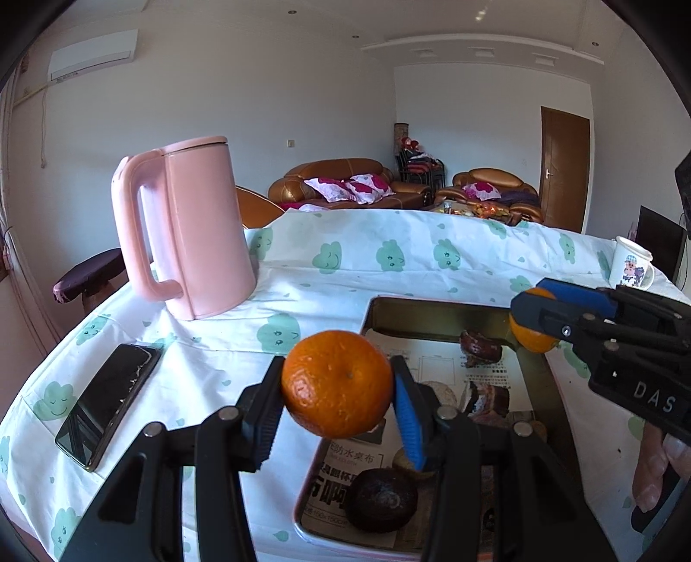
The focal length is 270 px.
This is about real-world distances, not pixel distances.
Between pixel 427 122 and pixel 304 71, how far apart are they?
240.2cm

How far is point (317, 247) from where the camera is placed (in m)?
0.410

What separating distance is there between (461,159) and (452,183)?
1.983 ft

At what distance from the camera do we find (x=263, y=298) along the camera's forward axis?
0.327 m

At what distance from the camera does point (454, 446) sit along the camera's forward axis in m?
0.060

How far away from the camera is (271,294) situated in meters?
0.335

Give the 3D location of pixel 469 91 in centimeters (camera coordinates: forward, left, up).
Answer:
(294.2, -214.7, 334.9)

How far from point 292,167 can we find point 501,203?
2675 millimetres

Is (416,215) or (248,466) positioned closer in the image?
(248,466)

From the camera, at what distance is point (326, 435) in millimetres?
90

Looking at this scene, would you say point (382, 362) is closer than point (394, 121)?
Yes

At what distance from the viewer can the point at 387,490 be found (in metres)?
0.105

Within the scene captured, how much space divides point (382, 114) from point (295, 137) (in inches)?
79.82

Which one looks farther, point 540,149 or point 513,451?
point 540,149

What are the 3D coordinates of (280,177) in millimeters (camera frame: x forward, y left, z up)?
(2639, 624, 1292)

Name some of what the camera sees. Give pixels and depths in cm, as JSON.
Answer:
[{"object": "mandarin", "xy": [337, 382], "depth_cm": 9.2}, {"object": "tin tray", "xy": [436, 308], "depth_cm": 22.8}]

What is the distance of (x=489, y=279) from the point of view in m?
0.349

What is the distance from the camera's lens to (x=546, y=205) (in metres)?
3.045
